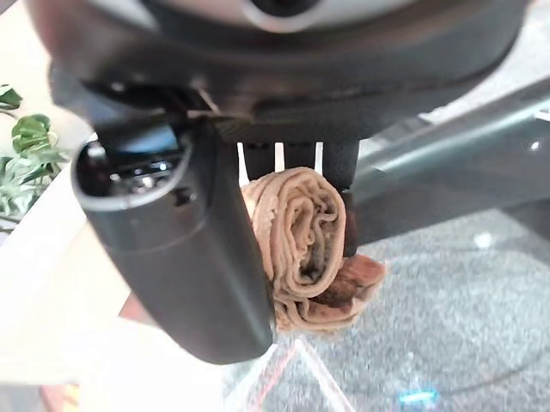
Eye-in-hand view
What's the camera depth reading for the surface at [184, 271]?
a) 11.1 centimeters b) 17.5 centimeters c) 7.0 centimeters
c
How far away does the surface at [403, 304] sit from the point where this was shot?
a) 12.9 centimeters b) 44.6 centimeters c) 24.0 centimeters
b
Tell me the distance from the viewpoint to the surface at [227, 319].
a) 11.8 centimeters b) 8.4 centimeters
b
